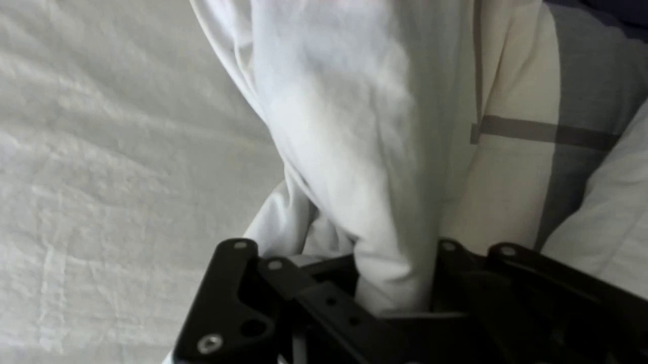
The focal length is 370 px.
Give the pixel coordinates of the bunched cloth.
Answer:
[349, 117]

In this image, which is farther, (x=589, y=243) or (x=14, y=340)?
(x=589, y=243)

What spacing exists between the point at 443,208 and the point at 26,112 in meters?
0.170

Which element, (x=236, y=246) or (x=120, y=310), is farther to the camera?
(x=120, y=310)

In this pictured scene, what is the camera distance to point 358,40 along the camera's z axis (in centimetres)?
12.3

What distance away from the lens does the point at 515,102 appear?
0.182m

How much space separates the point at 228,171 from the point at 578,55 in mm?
188

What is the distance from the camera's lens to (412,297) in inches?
3.78

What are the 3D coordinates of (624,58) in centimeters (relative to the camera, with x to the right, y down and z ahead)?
(16.6, -7.0, 20.7)

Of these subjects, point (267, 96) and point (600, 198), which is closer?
point (267, 96)

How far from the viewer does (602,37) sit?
0.206m

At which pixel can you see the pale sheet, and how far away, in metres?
(126, 177), 0.139 metres

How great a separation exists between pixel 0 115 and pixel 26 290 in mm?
61

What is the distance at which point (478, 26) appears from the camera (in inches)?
7.08

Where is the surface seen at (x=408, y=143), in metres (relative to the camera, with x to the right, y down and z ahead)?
(0.026, -0.013, 0.119)

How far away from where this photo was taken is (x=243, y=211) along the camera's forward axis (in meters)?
0.153

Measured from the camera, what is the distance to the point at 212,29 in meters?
0.139

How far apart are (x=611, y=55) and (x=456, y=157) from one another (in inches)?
4.55

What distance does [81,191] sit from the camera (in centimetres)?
13.5
